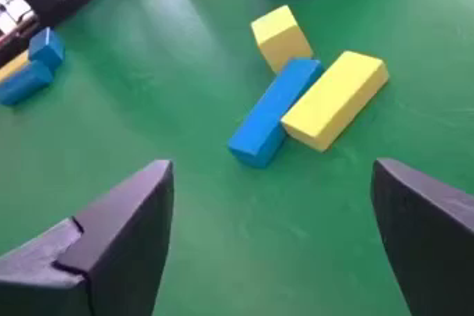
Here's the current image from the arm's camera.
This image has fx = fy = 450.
To line up with the yellow block at pixel (x=321, y=114), the gripper must shift right.
The blue block at pixel (x=260, y=135) sits 29 cm from the camera.
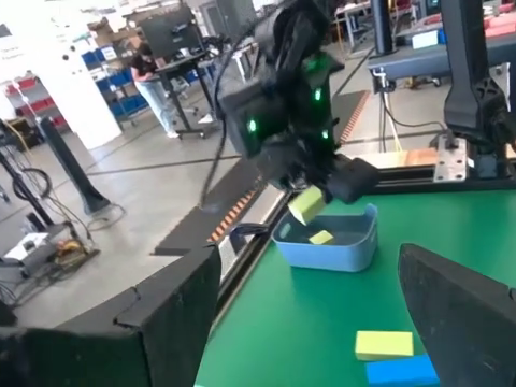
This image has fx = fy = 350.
To line up with the yellow rectangular block at pixel (x=380, y=345), the gripper must shift right.
The yellow rectangular block at pixel (x=380, y=345) sits 38 cm from the camera.
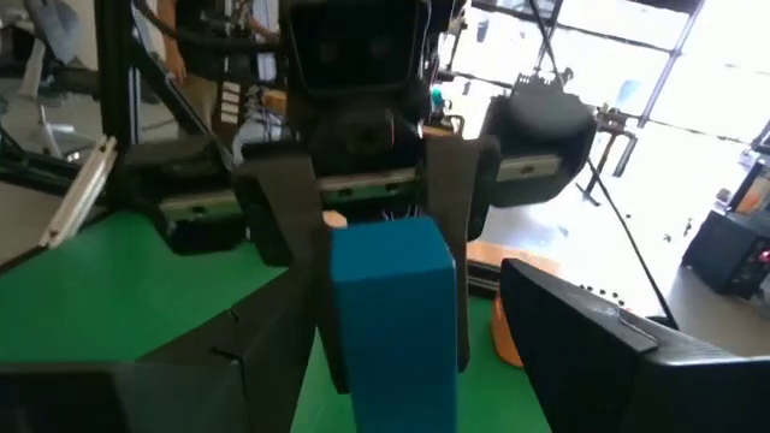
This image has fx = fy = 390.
The blue block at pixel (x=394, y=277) sits 9 cm from the camera.
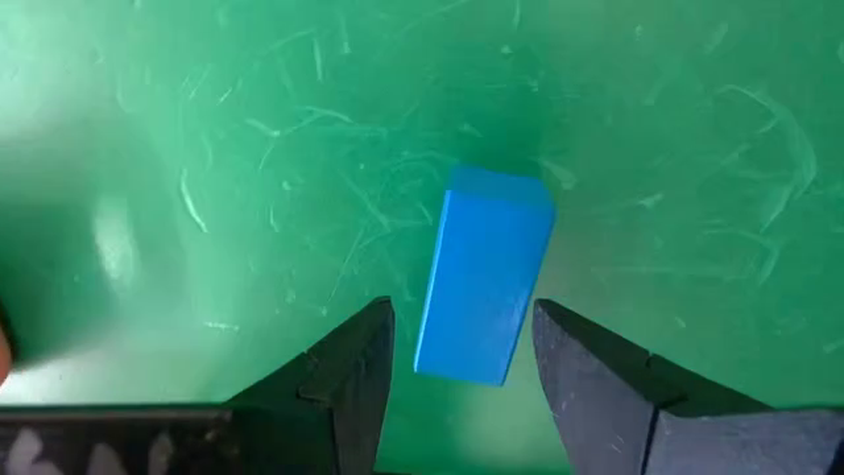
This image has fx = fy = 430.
The blue block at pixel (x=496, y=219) sits 11 cm from the camera.
